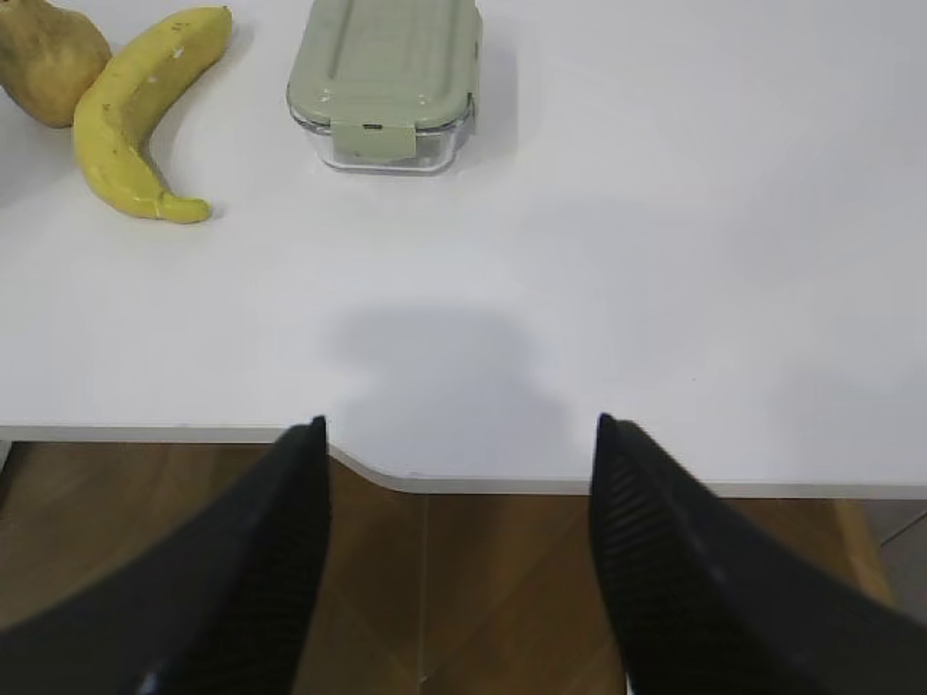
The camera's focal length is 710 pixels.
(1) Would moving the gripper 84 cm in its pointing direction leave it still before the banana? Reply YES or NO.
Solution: NO
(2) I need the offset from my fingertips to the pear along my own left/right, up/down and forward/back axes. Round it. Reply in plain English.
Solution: In gripper coordinates, the offset from the fingertips to the pear is 23 cm left, 4 cm up and 35 cm forward.
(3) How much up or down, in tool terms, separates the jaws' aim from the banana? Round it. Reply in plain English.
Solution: The end-effector-frame vertical offset from the gripper line to the banana comes out to 3 cm up.
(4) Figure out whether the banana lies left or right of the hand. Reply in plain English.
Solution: Horizontally, the banana is offset from the gripper to the left.
